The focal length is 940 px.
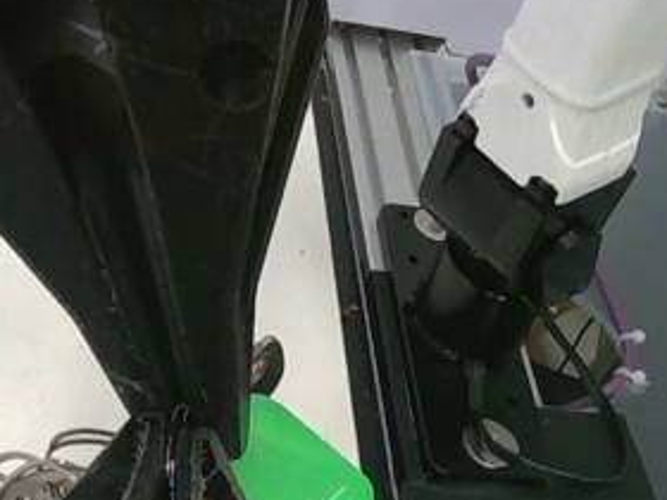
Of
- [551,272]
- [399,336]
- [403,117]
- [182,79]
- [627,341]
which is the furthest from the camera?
[403,117]

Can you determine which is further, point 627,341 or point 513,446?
point 627,341

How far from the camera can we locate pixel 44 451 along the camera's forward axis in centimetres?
42.7

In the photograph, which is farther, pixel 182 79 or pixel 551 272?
pixel 551 272

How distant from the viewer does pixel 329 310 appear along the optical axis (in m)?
0.545

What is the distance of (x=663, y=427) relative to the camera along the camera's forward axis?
0.554m

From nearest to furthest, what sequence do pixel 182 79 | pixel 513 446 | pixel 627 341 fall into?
1. pixel 182 79
2. pixel 513 446
3. pixel 627 341

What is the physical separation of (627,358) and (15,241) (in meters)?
0.513

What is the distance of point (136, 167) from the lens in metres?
0.117

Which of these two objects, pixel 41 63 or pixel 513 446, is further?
pixel 513 446

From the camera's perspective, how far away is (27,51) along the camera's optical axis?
0.320 feet

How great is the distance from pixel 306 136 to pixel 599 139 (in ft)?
0.905

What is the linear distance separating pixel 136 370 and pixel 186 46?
5.8 centimetres

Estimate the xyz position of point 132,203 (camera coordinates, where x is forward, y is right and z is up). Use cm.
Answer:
(12.1, -2.6, 0.6)

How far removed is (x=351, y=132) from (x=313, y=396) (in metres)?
0.237

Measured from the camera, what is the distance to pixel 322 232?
1.936 feet

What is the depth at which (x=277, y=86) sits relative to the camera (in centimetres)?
10.3

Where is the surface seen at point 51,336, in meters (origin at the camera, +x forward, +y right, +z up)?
(0.476, -0.148, -0.045)

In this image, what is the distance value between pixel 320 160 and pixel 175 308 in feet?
1.699

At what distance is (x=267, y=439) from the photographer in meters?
0.173

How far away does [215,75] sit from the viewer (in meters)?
0.100

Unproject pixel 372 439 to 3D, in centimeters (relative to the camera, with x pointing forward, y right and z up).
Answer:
(49.1, 2.0, -9.9)

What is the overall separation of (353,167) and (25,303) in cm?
25.0
